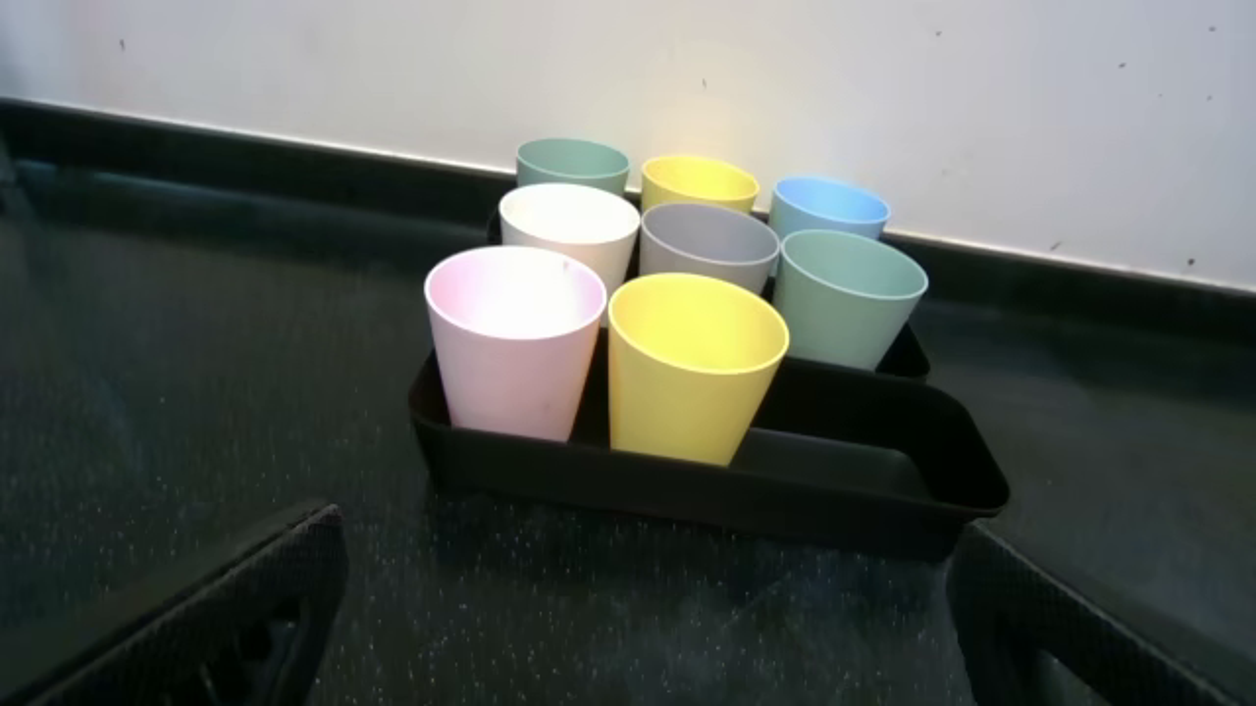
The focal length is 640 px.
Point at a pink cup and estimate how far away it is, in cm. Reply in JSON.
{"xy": [517, 297], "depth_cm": 29.8}
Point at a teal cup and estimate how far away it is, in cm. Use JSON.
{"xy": [848, 267], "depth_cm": 36.2}
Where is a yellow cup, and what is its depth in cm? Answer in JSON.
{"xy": [699, 334], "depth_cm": 29.9}
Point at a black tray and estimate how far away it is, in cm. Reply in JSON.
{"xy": [866, 473], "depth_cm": 33.1}
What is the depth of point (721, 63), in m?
0.427
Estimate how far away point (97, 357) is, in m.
0.336
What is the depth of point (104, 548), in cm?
24.7
